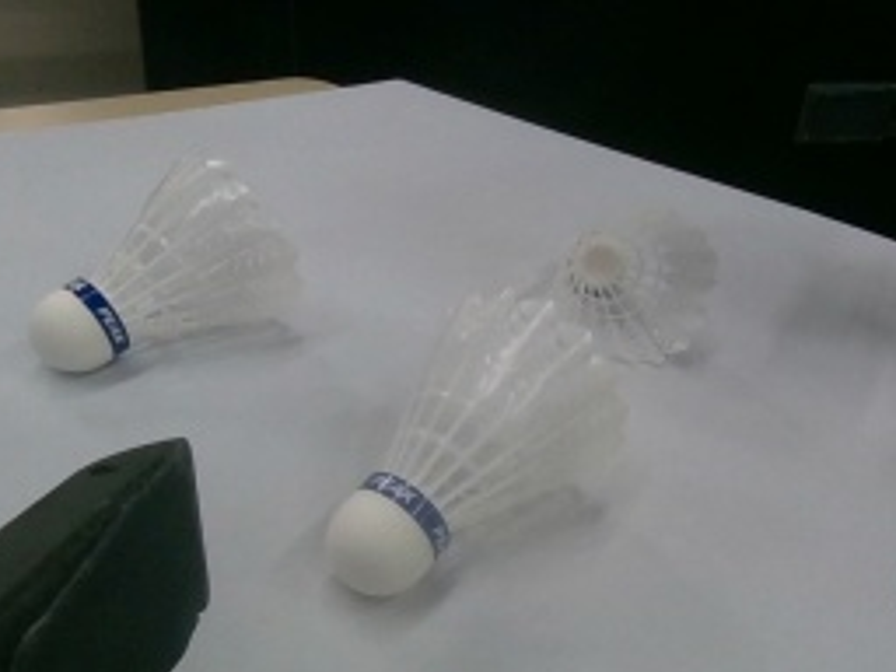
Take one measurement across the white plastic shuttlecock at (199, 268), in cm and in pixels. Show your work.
Real span ≈ 7.0 cm
Endpoints: (102, 366), (260, 208)
Apparent span = √((260 − 102)² + (366 − 208)²) = 223 px
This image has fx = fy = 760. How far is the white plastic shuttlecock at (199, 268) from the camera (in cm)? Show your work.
Depth = focal length × real span ÷ apparent span = 760 × 7.0 ÷ 223 = 23.9 cm
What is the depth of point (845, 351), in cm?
34.5
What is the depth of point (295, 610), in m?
0.179
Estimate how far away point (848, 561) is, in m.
0.229
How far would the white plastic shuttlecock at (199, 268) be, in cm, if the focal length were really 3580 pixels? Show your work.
Depth = focal length × real span ÷ apparent span = 3580 × 7.0 ÷ 223 = 112.4 cm
